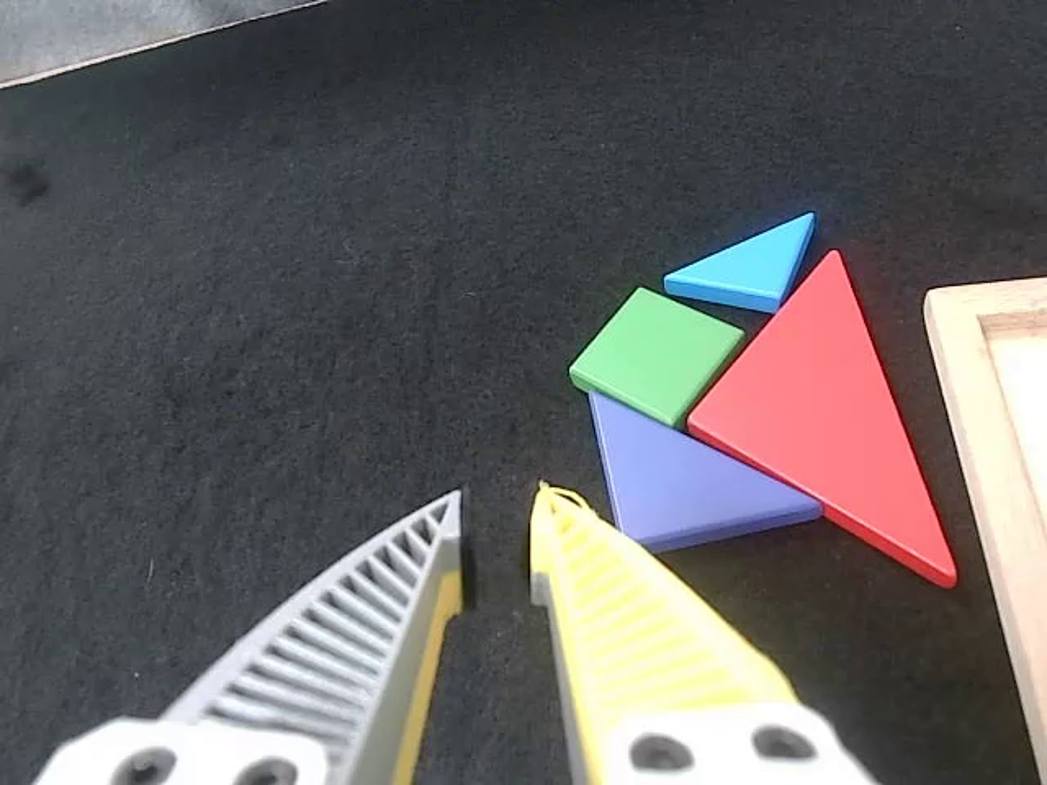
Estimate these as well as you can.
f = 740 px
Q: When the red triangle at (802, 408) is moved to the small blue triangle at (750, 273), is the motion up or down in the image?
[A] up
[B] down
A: [A]
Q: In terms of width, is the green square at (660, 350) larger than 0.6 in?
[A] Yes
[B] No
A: [A]
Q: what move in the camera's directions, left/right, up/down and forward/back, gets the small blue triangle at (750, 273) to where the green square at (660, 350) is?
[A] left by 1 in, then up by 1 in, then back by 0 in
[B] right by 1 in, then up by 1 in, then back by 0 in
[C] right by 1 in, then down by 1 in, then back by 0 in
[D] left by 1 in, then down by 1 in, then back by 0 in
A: [D]
